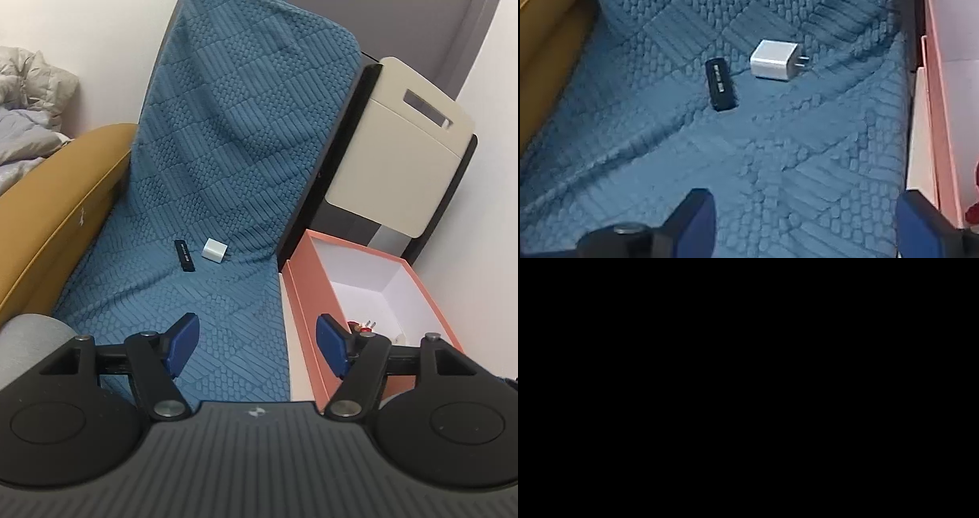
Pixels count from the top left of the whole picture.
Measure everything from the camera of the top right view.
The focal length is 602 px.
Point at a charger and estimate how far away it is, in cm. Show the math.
Pixel: (770, 60)
Opposite edges: (750, 58), (808, 64)
Span in pixels = √((808 − 750)² + (64 − 58)²) = 58 px
Physical span ≈ 6.6 cm
Depth = focal length × physical span / span in pixels = 602 × 6.6 / 58 = 68.5 cm
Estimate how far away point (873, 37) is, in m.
0.643
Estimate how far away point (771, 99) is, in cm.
65.5
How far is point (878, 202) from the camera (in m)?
0.530
